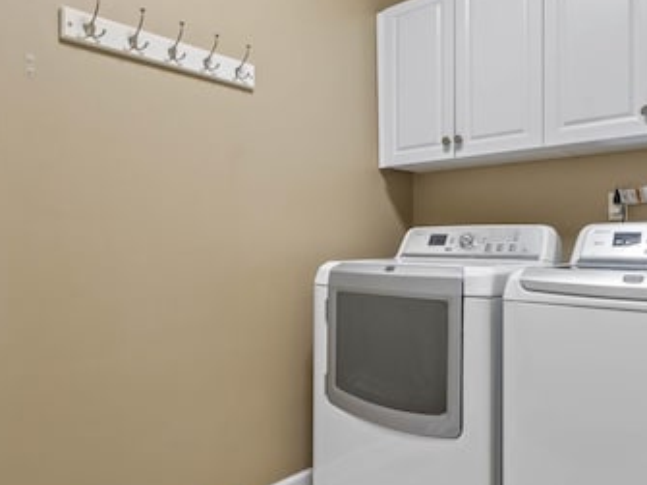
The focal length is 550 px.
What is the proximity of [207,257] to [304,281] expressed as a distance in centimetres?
47

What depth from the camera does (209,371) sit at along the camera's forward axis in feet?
6.43

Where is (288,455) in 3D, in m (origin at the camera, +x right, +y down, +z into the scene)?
(-0.14, 0.86, 2.21)

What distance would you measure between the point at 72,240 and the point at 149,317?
1.14 ft

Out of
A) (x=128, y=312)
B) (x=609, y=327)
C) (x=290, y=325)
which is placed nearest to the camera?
(x=609, y=327)

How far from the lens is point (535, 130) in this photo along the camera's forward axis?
207cm

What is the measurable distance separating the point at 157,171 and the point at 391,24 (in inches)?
54.5

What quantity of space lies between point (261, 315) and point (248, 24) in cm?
111

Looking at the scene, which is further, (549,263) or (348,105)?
(348,105)

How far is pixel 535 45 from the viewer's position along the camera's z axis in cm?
206

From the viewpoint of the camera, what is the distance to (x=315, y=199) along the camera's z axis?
7.66 ft

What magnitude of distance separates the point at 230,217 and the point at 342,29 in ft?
3.47

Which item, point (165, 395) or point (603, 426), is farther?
point (165, 395)

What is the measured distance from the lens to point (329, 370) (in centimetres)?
205

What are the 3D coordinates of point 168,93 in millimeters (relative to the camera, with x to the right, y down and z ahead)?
(-512, -496, 1860)

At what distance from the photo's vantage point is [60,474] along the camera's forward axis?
1606 millimetres

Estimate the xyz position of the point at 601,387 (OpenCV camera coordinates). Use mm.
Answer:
(712, 370, 1360)

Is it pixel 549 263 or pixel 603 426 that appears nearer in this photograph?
pixel 603 426

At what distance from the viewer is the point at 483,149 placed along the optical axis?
2228 mm

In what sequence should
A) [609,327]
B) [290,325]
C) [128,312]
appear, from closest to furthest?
[609,327] → [128,312] → [290,325]

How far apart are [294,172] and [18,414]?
1.27 m

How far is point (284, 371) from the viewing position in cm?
220

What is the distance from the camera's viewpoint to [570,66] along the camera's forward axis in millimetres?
1973
